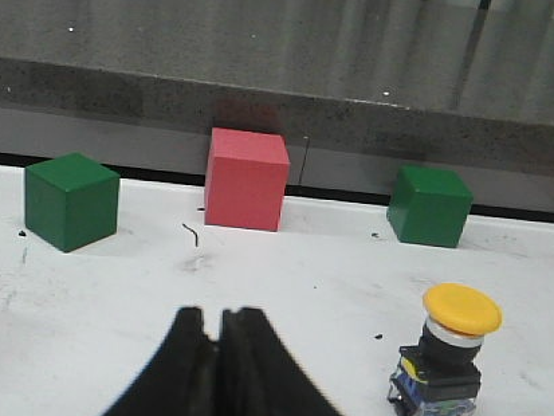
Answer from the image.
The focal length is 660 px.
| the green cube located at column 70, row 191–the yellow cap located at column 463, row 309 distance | 257 mm |
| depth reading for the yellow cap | 328 mm |
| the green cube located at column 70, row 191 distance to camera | 441 mm |
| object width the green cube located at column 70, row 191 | 64 mm |
